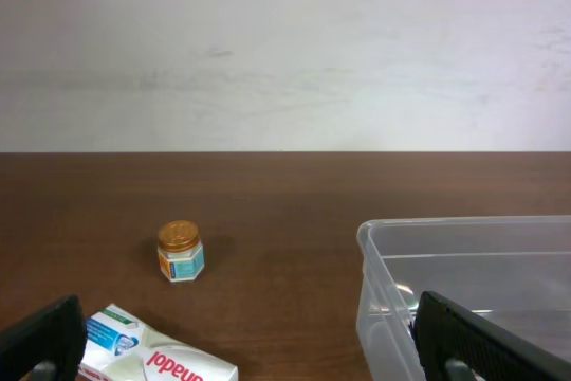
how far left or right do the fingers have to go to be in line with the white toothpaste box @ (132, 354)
8.3cm left.
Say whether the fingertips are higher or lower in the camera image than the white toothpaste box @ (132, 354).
Higher.
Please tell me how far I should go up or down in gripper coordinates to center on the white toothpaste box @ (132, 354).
13.5cm down.
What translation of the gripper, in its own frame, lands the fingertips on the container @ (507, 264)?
21.6cm right, 11.0cm down, 16.2cm forward.
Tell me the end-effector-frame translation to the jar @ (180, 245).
6.8cm left, 11.5cm down, 19.8cm forward.
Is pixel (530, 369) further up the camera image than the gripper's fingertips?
No.
